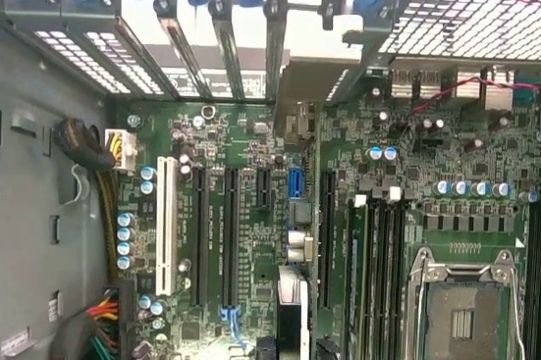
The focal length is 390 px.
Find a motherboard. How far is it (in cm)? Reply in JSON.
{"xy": [259, 136], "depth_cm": 25.2}
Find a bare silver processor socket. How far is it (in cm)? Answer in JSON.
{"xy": [463, 322], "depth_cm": 26.0}
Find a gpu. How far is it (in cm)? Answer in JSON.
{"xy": [292, 351], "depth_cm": 13.2}
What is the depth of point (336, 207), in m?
0.255
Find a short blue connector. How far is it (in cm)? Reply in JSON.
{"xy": [294, 181], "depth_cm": 24.9}
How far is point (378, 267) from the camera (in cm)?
25.6
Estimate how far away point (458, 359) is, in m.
0.260
